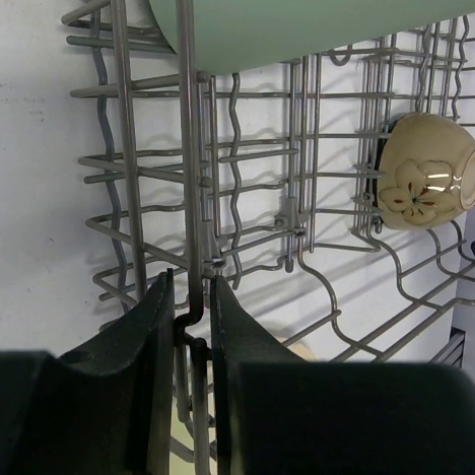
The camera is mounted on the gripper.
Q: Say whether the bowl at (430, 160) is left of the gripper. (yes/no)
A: no
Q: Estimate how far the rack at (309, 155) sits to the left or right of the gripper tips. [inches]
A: right by 3.1 in
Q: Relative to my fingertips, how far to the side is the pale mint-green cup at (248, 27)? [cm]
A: right by 1.9 cm
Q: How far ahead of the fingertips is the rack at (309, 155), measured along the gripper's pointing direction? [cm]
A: 15.7 cm
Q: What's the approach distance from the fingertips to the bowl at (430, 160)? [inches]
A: 7.2 in
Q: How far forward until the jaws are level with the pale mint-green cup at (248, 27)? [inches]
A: 3.2 in
